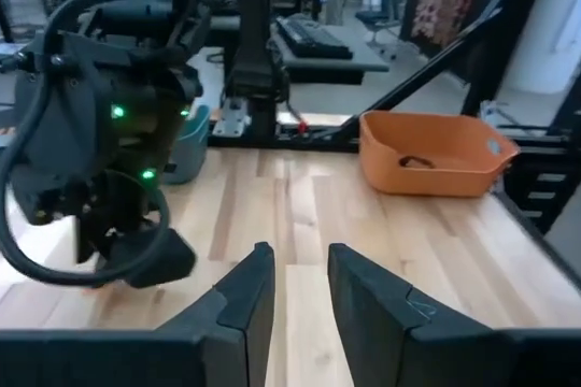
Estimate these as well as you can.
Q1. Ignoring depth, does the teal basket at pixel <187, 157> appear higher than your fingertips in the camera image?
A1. Yes.

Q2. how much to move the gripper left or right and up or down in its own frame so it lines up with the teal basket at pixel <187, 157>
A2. Aligning the claw with the teal basket at pixel <187, 157> in the gripper frame takes 12.8 centimetres to the left and 5.9 centimetres down.

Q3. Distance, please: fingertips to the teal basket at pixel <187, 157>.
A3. The teal basket at pixel <187, 157> is 40.6 centimetres away.

